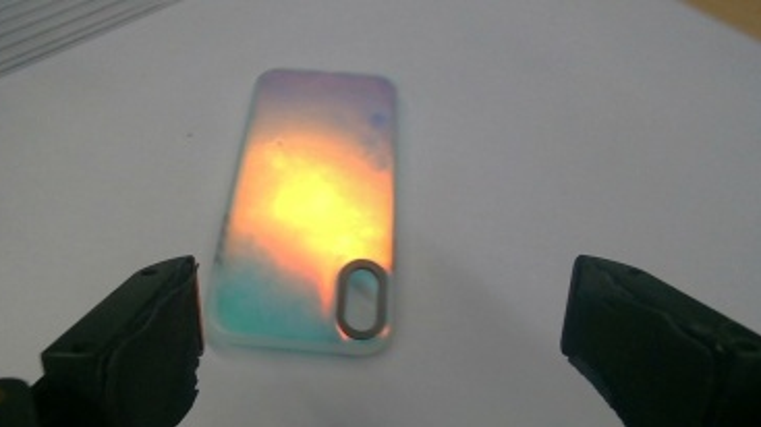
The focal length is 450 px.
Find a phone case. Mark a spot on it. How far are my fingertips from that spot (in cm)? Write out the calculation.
Where the fingertips would meet: at (377, 274), depth ≈ 11.2 cm
Phone case: at (303, 264), depth ≈ 19.1 cm
Forward = object depth − fingertip depth = 19.1 − 11.2 = 7.9 cm
Right of the fingertips ≈ -2.5 cm
Down from the fingertips ≈ 0.0 cm
Distance = √(forward² + right² + down²) = √(7.9² + (-2.5)² + 0.0²) = 8.3 cm
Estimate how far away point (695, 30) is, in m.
0.278
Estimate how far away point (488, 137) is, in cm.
23.1
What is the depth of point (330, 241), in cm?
19.7
